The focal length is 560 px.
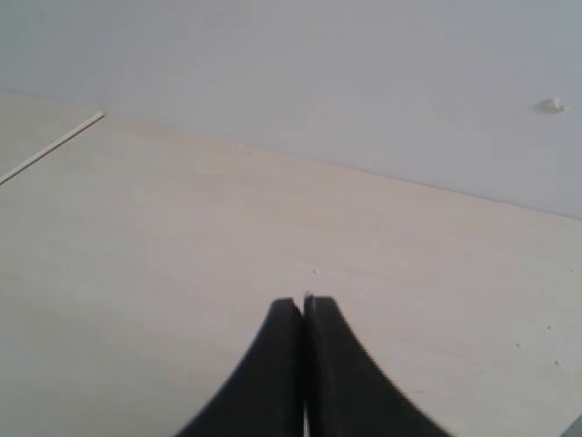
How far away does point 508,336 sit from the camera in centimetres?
46.7

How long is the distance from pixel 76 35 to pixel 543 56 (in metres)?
0.517

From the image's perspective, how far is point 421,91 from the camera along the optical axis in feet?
2.023

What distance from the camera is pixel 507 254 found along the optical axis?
0.577 meters

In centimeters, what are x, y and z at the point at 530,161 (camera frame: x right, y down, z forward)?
(27.1, -6.5, 64.0)

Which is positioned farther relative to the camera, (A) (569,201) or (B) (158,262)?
(A) (569,201)

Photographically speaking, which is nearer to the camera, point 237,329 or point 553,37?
point 237,329

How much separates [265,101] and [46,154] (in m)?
0.246

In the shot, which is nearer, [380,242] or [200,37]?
[380,242]

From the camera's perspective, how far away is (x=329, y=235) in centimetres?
55.8

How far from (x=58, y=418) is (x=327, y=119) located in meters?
0.430

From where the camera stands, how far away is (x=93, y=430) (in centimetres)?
33.9

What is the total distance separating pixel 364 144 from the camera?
0.667 metres

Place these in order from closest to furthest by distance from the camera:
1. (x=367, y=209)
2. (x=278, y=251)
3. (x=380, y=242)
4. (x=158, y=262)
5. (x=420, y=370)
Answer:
(x=420, y=370), (x=158, y=262), (x=278, y=251), (x=380, y=242), (x=367, y=209)

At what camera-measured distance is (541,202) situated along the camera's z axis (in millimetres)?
666

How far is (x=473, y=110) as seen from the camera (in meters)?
0.619

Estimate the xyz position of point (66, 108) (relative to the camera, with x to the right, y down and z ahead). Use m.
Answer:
(-0.284, -0.139, 0.715)

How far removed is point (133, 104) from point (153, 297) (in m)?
0.335

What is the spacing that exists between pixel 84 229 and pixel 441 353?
31.7cm

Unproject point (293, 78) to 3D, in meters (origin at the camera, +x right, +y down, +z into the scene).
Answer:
(0.003, -0.159, 0.635)

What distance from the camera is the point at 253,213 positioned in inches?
22.43

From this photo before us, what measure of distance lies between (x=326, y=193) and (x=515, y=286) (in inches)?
8.50

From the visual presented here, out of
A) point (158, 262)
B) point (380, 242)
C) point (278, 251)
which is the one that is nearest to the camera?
point (158, 262)
